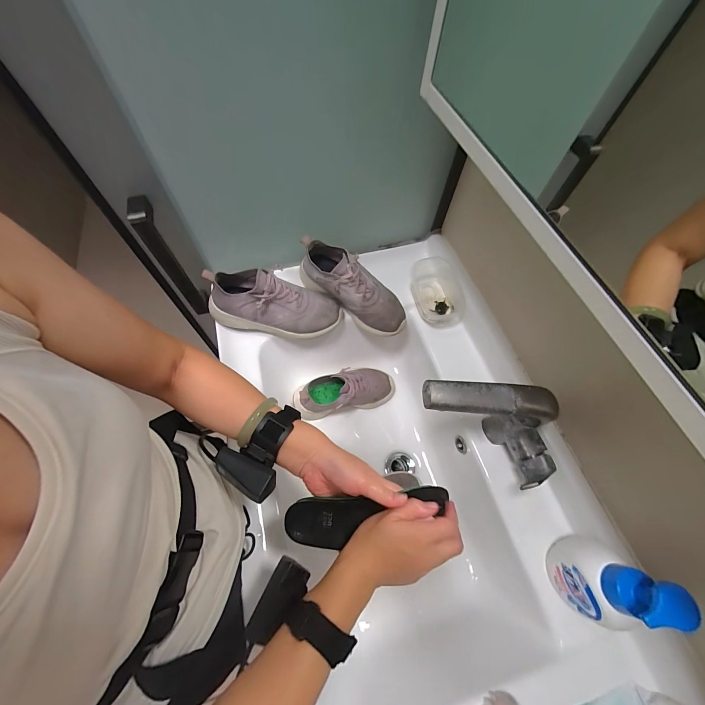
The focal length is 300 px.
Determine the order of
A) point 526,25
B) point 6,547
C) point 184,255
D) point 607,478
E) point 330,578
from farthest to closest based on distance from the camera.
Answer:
point 184,255, point 607,478, point 526,25, point 330,578, point 6,547

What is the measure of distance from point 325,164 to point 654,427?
55.1 centimetres

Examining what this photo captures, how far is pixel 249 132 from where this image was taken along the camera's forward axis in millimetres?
362

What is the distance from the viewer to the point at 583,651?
0.380m

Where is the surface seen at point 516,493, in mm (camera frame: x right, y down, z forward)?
(253, 219, 471)

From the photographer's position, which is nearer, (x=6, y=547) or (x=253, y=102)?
(x=6, y=547)

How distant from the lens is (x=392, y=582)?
328 mm

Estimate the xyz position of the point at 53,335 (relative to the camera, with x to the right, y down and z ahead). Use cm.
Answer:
(-21.3, -1.2, 21.7)

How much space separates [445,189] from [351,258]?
0.222m

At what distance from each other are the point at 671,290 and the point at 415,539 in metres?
0.539

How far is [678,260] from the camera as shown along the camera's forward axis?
46.4 centimetres

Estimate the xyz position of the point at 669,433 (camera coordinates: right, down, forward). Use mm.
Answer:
(409, 104, 394)

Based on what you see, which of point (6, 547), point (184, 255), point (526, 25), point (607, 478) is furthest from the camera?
point (184, 255)

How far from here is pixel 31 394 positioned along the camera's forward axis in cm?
17.2

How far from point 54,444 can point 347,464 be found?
0.798 ft

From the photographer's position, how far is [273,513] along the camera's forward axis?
1.399ft

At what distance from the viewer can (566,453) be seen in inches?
18.01

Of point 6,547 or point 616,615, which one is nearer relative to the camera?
point 6,547

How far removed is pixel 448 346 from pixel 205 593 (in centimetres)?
52.8

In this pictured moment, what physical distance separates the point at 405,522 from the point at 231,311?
0.410 meters

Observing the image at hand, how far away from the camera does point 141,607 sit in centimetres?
23.7

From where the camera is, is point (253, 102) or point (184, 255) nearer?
point (253, 102)

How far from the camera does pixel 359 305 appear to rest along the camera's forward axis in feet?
1.798
